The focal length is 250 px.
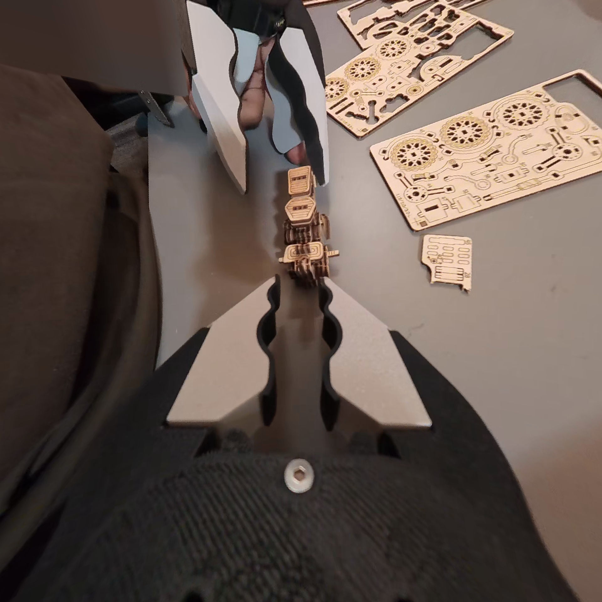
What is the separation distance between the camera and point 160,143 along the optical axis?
0.275 metres

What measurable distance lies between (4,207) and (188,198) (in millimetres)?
128

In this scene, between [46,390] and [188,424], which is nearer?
[188,424]

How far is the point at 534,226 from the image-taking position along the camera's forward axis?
0.160 metres

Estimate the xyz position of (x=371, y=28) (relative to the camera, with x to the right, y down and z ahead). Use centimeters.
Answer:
(7.5, -28.9, 26.7)

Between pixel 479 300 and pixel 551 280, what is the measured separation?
4.1cm

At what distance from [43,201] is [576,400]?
29.6cm

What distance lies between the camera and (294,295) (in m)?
0.177

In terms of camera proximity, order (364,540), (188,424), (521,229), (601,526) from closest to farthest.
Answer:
(364,540)
(188,424)
(601,526)
(521,229)

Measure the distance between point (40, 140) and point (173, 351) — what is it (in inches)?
5.83

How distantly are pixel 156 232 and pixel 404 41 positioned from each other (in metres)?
0.300

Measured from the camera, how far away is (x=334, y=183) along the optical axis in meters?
0.206

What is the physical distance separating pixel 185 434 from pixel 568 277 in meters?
0.205

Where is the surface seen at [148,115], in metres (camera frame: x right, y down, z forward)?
(-0.181, -0.219, 0.299)

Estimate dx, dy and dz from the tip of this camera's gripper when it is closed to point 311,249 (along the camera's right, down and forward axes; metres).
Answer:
(0.006, -0.017, 0.002)

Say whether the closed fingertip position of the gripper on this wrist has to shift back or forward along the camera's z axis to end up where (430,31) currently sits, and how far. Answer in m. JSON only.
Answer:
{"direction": "forward", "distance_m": 0.091}

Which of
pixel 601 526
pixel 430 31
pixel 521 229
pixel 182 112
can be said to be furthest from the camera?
pixel 182 112

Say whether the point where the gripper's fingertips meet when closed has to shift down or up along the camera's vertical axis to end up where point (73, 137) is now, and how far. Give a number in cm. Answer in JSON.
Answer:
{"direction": "up", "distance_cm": 9.6}

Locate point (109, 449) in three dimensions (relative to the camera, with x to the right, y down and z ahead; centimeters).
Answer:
(-4.4, 3.4, 5.8)

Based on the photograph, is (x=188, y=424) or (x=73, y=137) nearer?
(x=188, y=424)

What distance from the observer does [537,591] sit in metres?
0.038

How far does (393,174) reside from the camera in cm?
19.4

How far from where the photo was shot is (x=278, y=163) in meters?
0.228

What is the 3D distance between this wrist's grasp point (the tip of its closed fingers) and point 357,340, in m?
0.073

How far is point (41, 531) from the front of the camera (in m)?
0.123

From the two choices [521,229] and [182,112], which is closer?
[521,229]

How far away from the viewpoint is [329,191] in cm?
20.4
